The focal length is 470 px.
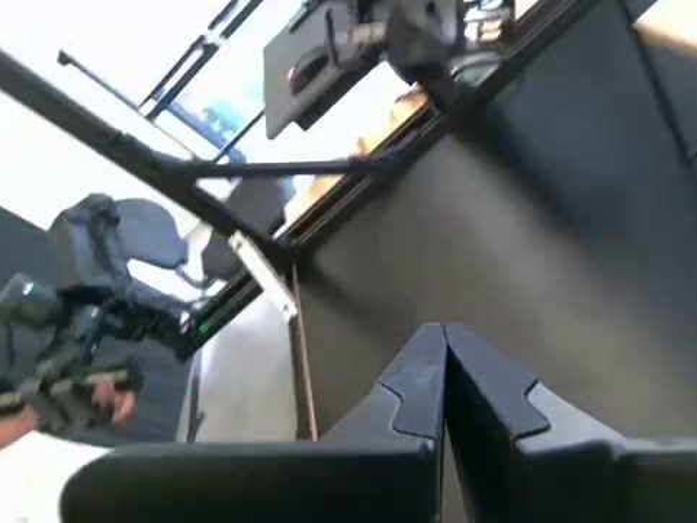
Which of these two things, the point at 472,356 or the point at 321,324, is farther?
the point at 321,324

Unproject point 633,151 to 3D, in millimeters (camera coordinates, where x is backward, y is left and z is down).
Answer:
(-440, -285, -110)

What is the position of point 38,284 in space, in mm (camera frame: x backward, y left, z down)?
(-710, 434, 32)

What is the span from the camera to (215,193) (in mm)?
707

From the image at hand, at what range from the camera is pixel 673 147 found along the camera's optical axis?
0.411 m

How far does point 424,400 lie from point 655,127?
49.8 cm

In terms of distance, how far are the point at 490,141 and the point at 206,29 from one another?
10.419 ft

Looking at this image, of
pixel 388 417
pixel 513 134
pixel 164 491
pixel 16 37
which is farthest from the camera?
pixel 16 37

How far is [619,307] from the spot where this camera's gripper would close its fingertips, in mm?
333

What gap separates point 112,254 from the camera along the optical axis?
0.872 m

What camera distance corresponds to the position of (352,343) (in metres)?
0.592

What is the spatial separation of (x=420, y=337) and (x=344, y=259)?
2.023ft

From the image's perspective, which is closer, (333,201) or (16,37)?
(333,201)

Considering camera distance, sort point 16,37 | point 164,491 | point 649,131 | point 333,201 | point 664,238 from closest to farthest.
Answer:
point 164,491, point 664,238, point 649,131, point 333,201, point 16,37

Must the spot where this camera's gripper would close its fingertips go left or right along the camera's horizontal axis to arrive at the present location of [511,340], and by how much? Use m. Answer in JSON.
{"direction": "right", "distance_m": 0.131}

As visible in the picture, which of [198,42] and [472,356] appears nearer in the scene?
[472,356]

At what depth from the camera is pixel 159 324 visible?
2.750 ft

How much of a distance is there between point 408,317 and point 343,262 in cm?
19.3

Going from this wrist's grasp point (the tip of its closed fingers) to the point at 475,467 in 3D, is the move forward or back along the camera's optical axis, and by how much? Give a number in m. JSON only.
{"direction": "back", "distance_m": 0.033}

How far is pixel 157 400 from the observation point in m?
2.439

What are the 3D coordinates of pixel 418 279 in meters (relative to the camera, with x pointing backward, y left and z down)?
(-0.566, -0.087, 0.022)

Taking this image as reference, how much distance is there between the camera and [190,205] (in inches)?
27.31

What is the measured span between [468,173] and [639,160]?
0.723 feet

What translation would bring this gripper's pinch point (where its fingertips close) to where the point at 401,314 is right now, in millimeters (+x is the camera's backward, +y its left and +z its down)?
(-450, -42, 44)

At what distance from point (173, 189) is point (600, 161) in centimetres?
54.5

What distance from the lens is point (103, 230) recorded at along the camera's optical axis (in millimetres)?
927

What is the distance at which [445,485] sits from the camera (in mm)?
399
